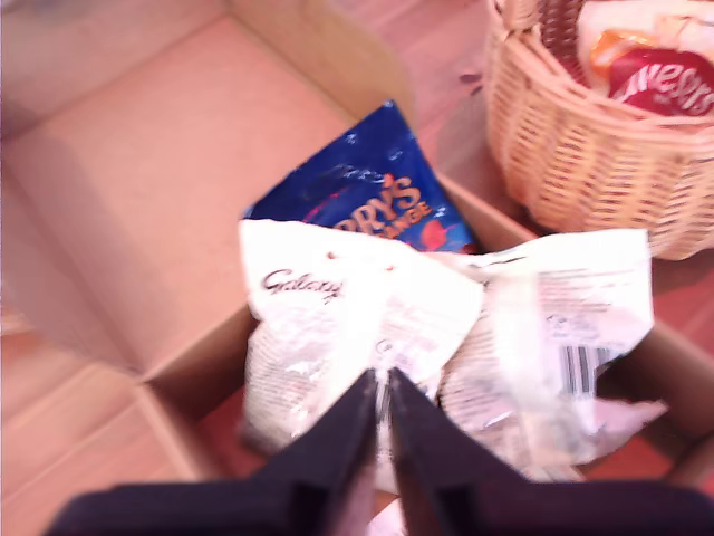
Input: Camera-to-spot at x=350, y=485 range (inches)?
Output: 3.6 in
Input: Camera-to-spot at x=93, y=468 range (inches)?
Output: 11.3 in
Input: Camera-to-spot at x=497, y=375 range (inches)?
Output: 8.8 in
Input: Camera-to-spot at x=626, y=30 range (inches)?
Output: 12.8 in
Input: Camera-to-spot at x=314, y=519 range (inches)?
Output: 2.6 in
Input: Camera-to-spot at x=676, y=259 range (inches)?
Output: 11.8 in
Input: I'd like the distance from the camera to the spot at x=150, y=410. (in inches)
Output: 9.1 in
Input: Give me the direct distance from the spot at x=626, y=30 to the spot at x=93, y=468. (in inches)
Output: 16.5 in
